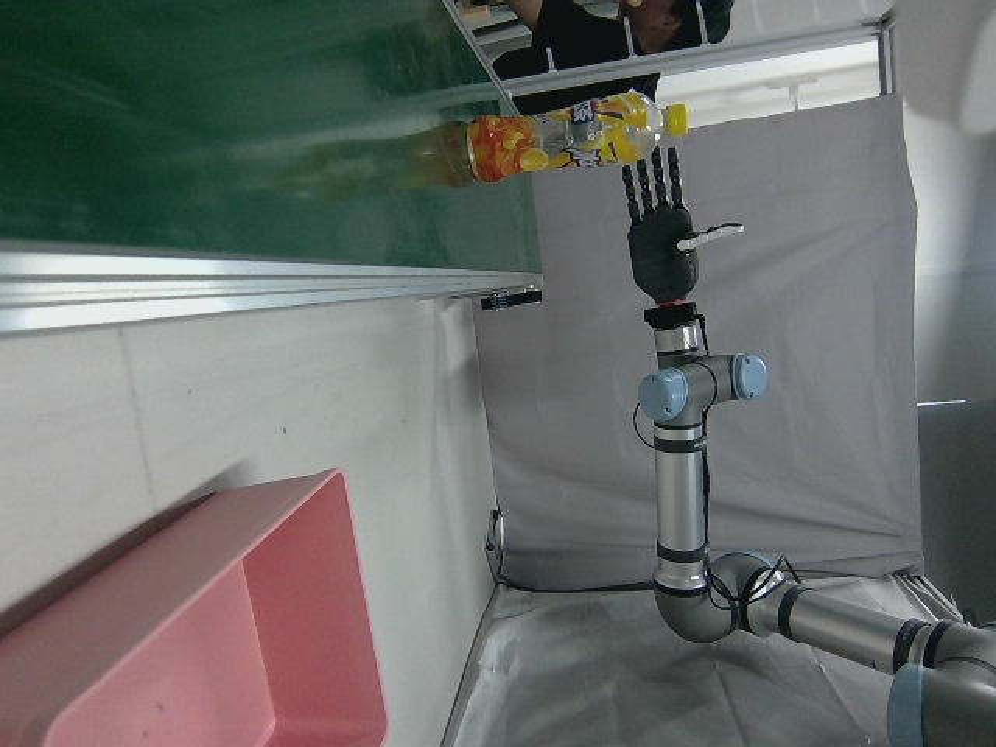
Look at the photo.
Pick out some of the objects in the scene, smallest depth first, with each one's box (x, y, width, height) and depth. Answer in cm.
1. green conveyor belt: [0, 0, 538, 272]; 29.7 cm
2. pink plastic bin: [0, 472, 386, 275]; 59.5 cm
3. plastic drink bottle: [467, 92, 221, 90]; 80.9 cm

